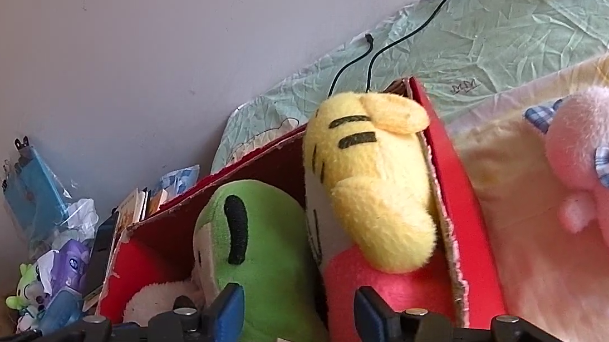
whats closer to the camera the red box or the yellow plush at [362, 148]

The yellow plush

How wide do my fingers need to spread to hold the yellow plush at [362, 148], in cm?

5cm

Tell me the distance from the viewpoint to the green plush at [251, 238]. [cm]

22cm

